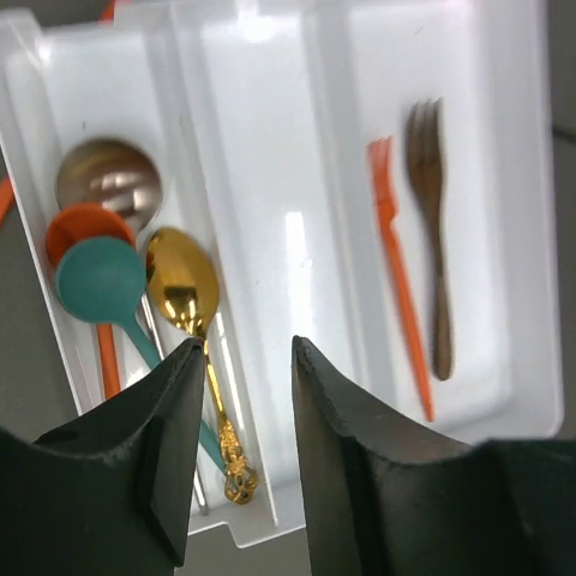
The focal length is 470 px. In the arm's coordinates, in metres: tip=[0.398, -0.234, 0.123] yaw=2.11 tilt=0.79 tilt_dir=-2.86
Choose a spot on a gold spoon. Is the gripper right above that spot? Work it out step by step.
Gold spoon: pixel (179, 270)
Where the gripper would land: (202, 306)
Error right in the image ≈ -0.012 m
Error up in the image ≈ 0.019 m
Image right, in the arm's axes = (cos(yaw), sin(yaw)) = (cos(2.11), sin(2.11)) = (-0.513, 0.858)
Image up, in the arm's axes = (-sin(yaw), cos(yaw)) = (-0.858, -0.513)
Move = error right × image right + error up × image up = -0.012 × (-0.513, 0.858) + 0.019 × (-0.858, -0.513) = (-0.010, -0.020) m
Target = tip + move = (0.398, -0.234) + (-0.010, -0.020) = (0.388, -0.254) m
Length of the move = √((-0.010)² + (-0.020)²) = 0.022 m
Lined up (within 0.02 m)? 0.022 ≥ 0.02, so no
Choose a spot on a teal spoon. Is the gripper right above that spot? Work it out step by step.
Teal spoon: pixel (101, 273)
Where the gripper would land: (202, 306)
Error right in the image ≈ -0.049 m
Error up in the image ≈ 0.020 m
Image right, in the arm's axes = (cos(yaw), sin(yaw)) = (cos(2.11), sin(2.11)) = (-0.513, 0.858)
Image up, in the arm's axes = (-sin(yaw), cos(yaw)) = (-0.858, -0.513)
Move = error right × image right + error up × image up = -0.049 × (-0.513, 0.858) + 0.020 × (-0.858, -0.513) = (0.008, -0.052) m
Target = tip + move = (0.398, -0.234) + (0.008, -0.052) = (0.406, -0.286) m
Length of the move = √(0.008² + (-0.052)²) = 0.053 m
Lined up (within 0.02 m)? 0.053 ≥ 0.02, so no
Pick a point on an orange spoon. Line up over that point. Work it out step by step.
Orange spoon: pixel (83, 221)
Where the gripper would land: (202, 306)
Error right in the image ≈ -0.056 m
Error up in the image ≈ 0.043 m
Image right, in the arm's axes = (cos(yaw), sin(yaw)) = (cos(2.11), sin(2.11)) = (-0.513, 0.858)
Image up, in the arm's axes = (-sin(yaw), cos(yaw)) = (-0.858, -0.513)
Move = error right × image right + error up × image up = -0.056 × (-0.513, 0.858) + 0.043 × (-0.858, -0.513) = (-0.008, -0.070) m
Target = tip + move = (0.398, -0.234) + (-0.008, -0.070) = (0.390, -0.304) m
Length of the move = √((-0.008)² + (-0.070)²) = 0.070 m
Lined up already (within 0.02 m)? 0.070 ≥ 0.02, so no
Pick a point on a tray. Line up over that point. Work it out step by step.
Tray: pixel (256, 101)
Where the gripper would land: (202, 306)
Error right in the image ≈ 0.030 m
Error up in the image ≈ 0.105 m
Image right, in the arm's axes = (cos(yaw), sin(yaw)) = (cos(2.11), sin(2.11)) = (-0.513, 0.858)
Image up, in the arm's axes = (-sin(yaw), cos(yaw)) = (-0.858, -0.513)
Move = error right × image right + error up × image up = 0.030 × (-0.513, 0.858) + 0.105 × (-0.858, -0.513) = (-0.105, -0.028) m
Target = tip + move = (0.398, -0.234) + (-0.105, -0.028) = (0.293, -0.262) m
Length of the move = √((-0.105)² + (-0.028)²) = 0.109 m
Lined up already (within 0.02 m)? 0.109 ≥ 0.02, so no
